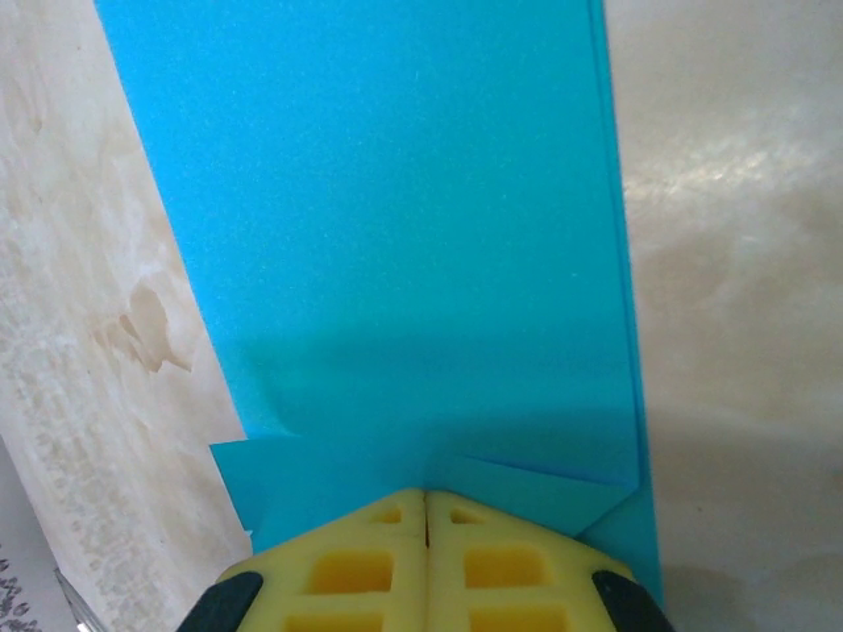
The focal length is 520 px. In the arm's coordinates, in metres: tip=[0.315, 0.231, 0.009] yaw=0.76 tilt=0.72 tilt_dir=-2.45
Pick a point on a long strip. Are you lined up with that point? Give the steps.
Long strip: at (395, 225)
Spot straight below the gripper: (430, 512)
Offset right in the image ≈ -0.006 m
Offset up in the image ≈ 0.051 m
Image right, in the arm's axes = (cos(yaw), sin(yaw)) = (cos(0.76), sin(0.76)) = (0.725, 0.689)
Image up, in the arm's axes = (-sin(yaw), cos(yaw)) = (-0.689, 0.725)
Move = offset right · image right + offset up · image up = -0.006 · (0.725, 0.689) + 0.051 · (-0.689, 0.725) = (-0.039, 0.033) m
New position = tip + move = (0.315, 0.231) + (-0.039, 0.033) = (0.276, 0.264) m
Distance to move = √((-0.039)² + 0.033²) = 0.051 m
Lined up (within 0.02 m)? 0.051 ≥ 0.02, so no
